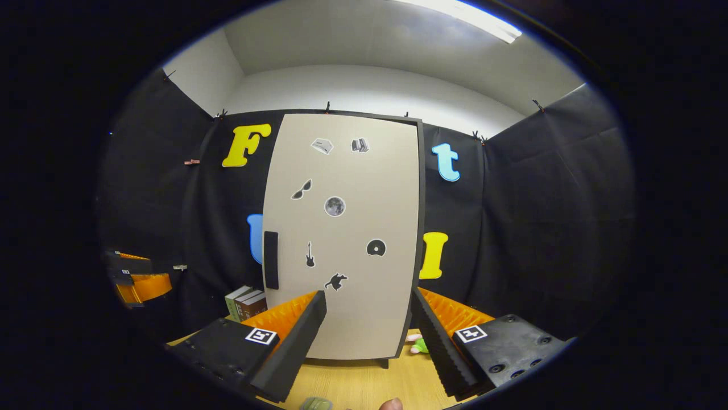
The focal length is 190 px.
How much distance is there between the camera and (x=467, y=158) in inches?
37.97

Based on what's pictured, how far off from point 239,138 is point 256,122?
0.14 meters

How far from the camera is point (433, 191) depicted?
3.135ft

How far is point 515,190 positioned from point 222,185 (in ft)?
4.59

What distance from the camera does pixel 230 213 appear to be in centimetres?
69.4

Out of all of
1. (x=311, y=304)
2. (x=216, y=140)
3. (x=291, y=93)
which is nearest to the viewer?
(x=311, y=304)

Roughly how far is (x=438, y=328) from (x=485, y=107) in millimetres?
2114

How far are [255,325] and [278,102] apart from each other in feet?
4.46

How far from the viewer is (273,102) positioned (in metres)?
0.93

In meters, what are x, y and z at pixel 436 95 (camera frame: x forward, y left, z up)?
(1.225, -0.626, 1.128)

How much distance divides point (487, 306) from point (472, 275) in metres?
0.25

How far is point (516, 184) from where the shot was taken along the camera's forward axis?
638mm

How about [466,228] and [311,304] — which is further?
[466,228]

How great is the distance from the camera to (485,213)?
86.5cm

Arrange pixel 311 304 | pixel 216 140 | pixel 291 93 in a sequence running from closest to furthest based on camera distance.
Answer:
pixel 311 304
pixel 216 140
pixel 291 93

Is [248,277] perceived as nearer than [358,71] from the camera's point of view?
Yes

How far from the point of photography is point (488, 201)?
85.1 centimetres

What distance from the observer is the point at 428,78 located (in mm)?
1240

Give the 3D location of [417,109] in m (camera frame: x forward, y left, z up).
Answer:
(1.179, -0.408, 0.882)

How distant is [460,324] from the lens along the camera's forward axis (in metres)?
0.07

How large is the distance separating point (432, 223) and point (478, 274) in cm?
44.0

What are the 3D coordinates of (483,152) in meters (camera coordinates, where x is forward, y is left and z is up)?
(0.894, -0.717, 0.394)

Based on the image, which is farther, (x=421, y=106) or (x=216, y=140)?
(x=421, y=106)
